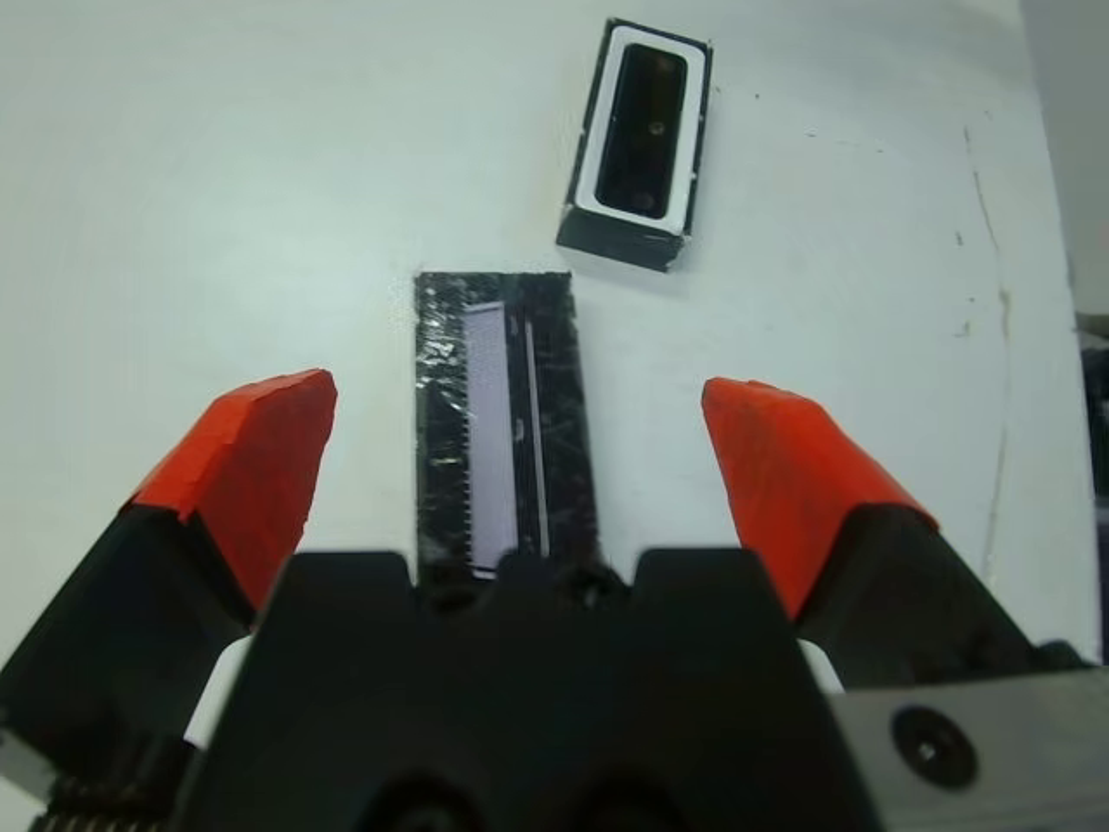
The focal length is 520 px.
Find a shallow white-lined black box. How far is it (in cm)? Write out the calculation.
Pixel: (633, 186)
Edges: (583, 132), (699, 159)
Size in pixels = √((699 - 583)² + (159 - 132)²) = 119 px
Actual size ≈ 5.1 cm
Distance = focal length · actual size / size in pixels = 520 · 5.1 / 119 = 22.3 cm
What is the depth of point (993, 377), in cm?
24.1
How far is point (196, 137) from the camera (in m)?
0.220
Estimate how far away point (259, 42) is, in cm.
24.0
